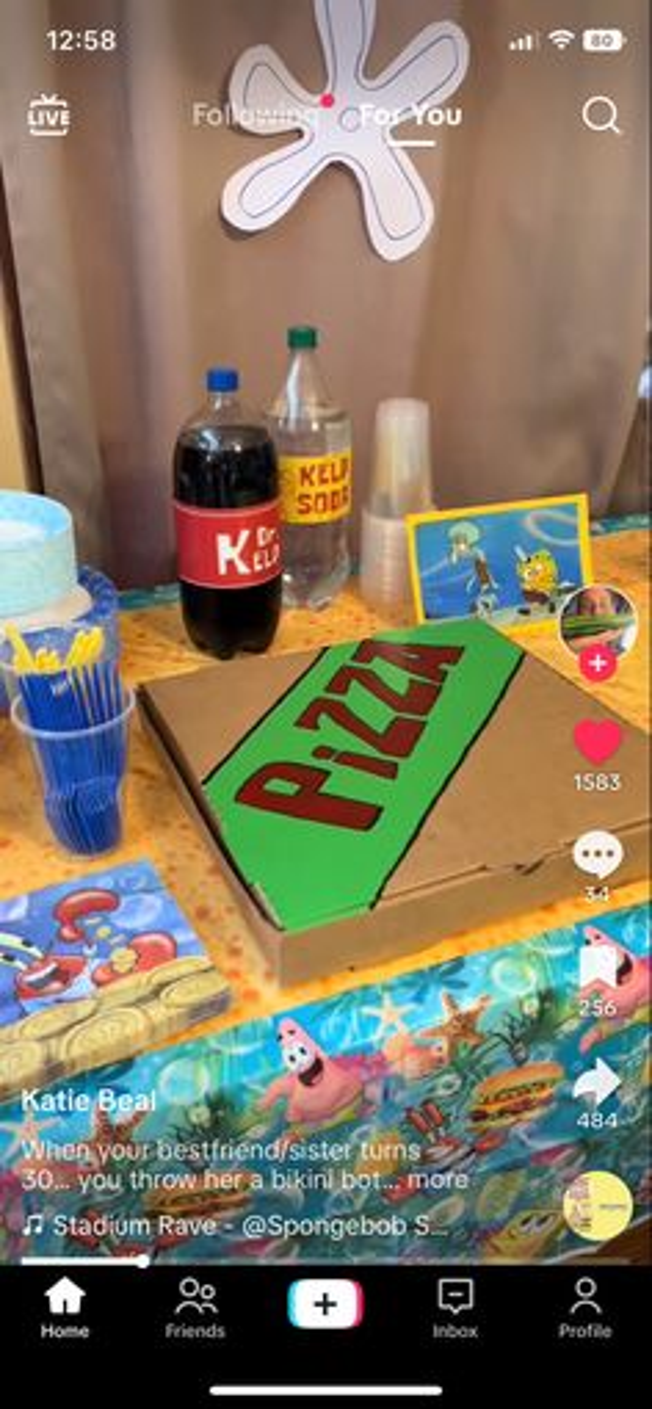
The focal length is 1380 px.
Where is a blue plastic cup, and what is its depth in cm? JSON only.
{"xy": [81, 780], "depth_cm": 115.9}
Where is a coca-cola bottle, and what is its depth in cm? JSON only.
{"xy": [227, 523], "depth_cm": 139.6}
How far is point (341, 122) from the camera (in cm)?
122.8
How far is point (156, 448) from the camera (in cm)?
154.0
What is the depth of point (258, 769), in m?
1.196
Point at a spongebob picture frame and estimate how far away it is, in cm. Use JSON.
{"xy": [501, 559], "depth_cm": 144.8}
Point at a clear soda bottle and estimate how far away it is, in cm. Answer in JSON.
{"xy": [310, 479], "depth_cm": 150.3}
